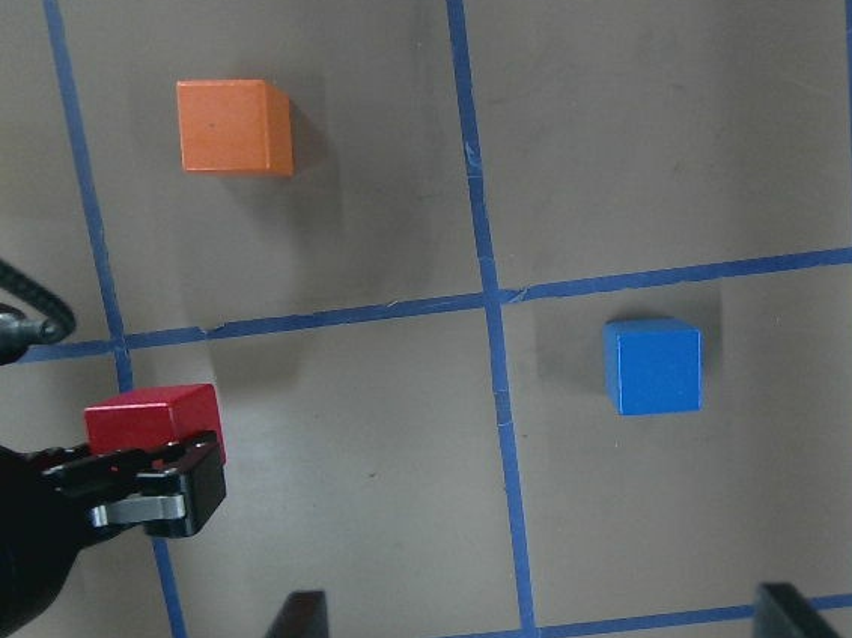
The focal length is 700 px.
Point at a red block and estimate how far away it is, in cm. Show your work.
Position in the image: (145, 417)
Opposite edges: (85, 421), (219, 421)
Span in pixels = 219 - 85 = 134 px
Actual span: about 7.0 cm
Depth = focal length * actual span / span in pixels = 700 * 7.0 / 134 = 36.6 cm
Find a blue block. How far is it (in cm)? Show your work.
Position in the image: (654, 357)
Opposite edges: (605, 367), (700, 367)
Span in pixels = 700 - 605 = 95 px
Actual span: about 5.6 cm
Depth = focal length * actual span / span in pixels = 700 * 5.6 / 95 = 41.3 cm
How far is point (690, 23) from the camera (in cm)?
42.0
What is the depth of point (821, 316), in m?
0.451
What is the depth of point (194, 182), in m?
0.439
